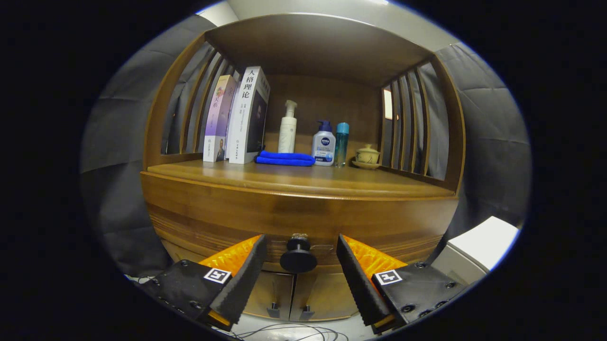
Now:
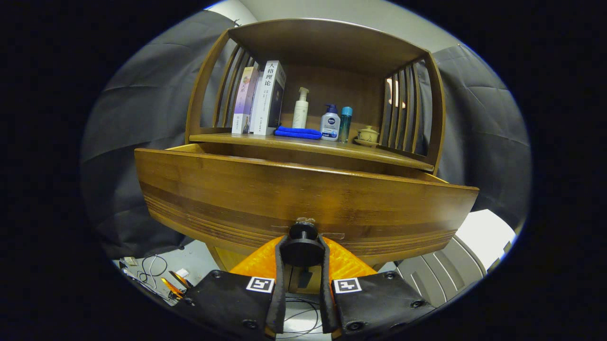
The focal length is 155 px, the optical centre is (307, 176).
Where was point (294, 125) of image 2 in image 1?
[280, 148]
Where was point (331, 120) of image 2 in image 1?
[324, 140]
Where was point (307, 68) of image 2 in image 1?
[294, 78]
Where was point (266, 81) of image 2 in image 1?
[244, 93]
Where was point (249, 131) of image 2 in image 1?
[225, 158]
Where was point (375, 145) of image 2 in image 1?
[376, 166]
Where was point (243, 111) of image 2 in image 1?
[216, 132]
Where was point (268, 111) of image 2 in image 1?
[246, 131]
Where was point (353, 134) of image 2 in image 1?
[350, 155]
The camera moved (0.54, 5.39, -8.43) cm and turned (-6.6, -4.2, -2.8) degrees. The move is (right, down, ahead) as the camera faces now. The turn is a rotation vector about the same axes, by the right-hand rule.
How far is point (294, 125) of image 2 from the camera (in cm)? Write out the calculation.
Match in image 1: (280, 148)
Lens distortion: too large to triangulate
Estimated depth ≈ 46.2 cm
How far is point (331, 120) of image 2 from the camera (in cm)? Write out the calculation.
Match in image 1: (324, 140)
Lens distortion: too large to triangulate
Estimated depth ≈ 45.2 cm
